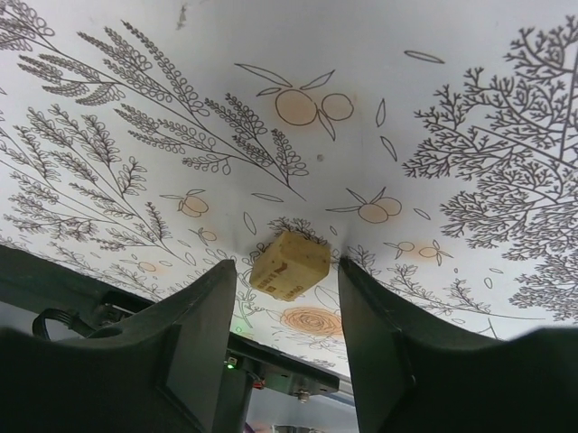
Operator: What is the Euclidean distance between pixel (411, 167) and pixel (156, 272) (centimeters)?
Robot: 14.4 centimeters
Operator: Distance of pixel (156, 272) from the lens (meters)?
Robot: 0.189 meters
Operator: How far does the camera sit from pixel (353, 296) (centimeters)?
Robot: 11.2 centimeters
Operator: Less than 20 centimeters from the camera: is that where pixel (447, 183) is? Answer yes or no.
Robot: yes
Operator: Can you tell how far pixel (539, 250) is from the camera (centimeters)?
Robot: 12.3 centimeters
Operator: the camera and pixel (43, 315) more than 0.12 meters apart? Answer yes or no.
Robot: yes
